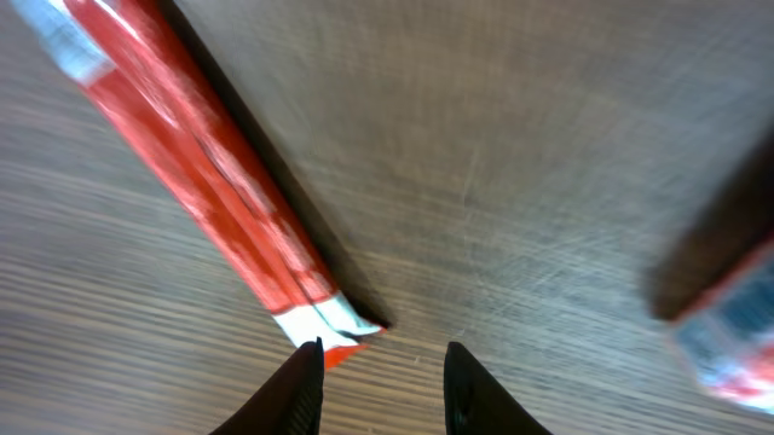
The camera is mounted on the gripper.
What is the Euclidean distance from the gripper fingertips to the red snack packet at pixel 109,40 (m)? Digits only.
0.101
